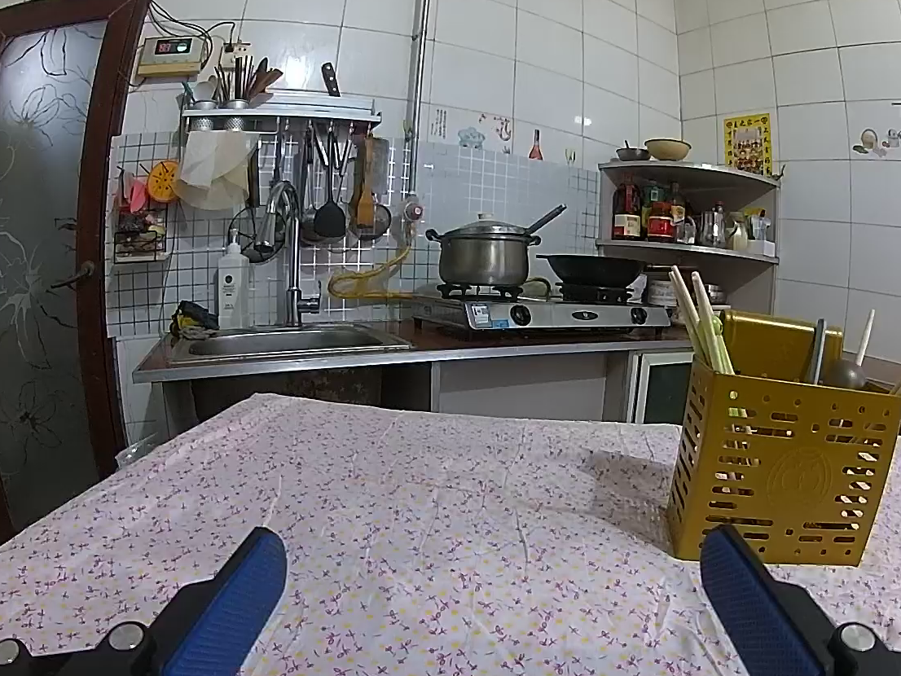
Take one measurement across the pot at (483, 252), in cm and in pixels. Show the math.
Physical size ~ 18.1 cm
Opposite edges: (495, 220), (504, 288)
Apparent size = sqrt((504 - 495)**2 + (288 - 220)**2) = 69 px
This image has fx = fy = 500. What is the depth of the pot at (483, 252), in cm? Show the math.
Distance from the camera = focal length * physical size / apparent size = 500 * 18.1 / 69 = 131.2 cm
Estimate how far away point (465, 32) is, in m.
1.46
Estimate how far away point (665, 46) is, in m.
1.93
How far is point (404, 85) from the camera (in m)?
1.41
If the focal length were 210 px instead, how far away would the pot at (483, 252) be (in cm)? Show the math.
Distance from the camera = focal length * physical size / apparent size = 210 * 18.1 / 69 = 55.1 cm
